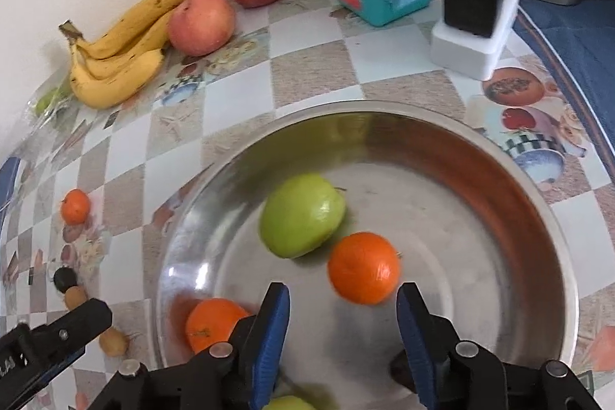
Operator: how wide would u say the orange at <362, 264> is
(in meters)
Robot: 0.034 m.
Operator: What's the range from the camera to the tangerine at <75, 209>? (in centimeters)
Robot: 22.3 cm.
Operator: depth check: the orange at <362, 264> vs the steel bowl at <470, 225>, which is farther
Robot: The steel bowl.
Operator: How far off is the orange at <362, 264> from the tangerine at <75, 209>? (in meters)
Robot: 0.282 m.
